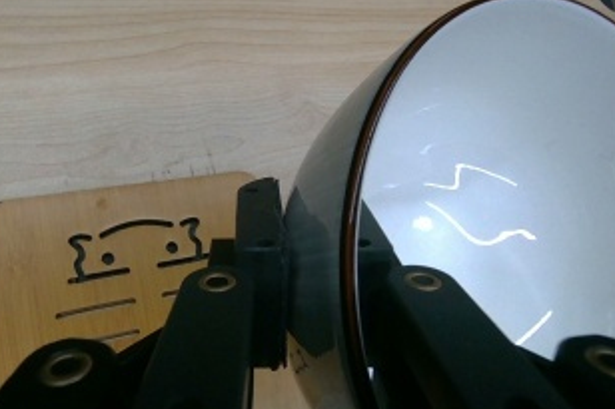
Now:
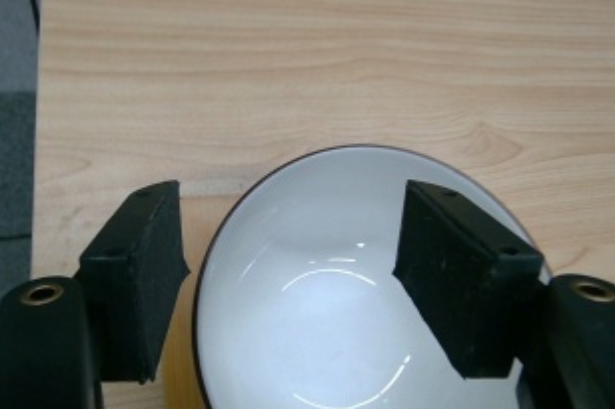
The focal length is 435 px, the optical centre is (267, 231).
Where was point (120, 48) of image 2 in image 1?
out of view
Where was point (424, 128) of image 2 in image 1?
[251, 111]
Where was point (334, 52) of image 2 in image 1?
[161, 38]
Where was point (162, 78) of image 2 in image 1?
out of view
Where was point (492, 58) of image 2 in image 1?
[320, 36]
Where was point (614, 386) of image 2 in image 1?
on the gripper
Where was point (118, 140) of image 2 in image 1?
out of view
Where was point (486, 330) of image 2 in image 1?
on the gripper
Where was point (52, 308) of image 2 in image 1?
on the gripper
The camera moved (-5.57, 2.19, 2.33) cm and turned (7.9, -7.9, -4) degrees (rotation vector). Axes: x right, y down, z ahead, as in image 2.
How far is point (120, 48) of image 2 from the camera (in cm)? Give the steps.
Same point in image 1: out of view, so can't triangulate
Depth ≈ 21.6 cm
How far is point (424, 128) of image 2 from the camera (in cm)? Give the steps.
Same point in image 1: (251, 111)
Lens distortion: small
Corrected for the turn = (251, 111) rotated by (-7.9, 7.9, 4) degrees = (317, 174)
Shift in x = 317 - 424 = -107 px
Pixels from centre = 317 - 267 = 50 px
Depth = (focal length · move right - pixels from centre · move ahead) / shift = (435 · (-5.57) - 50 · 2.33) / (-107) = (-2422.95 - 116.5) / (-107) = -2539.45 / (-107) = 23.7 cm
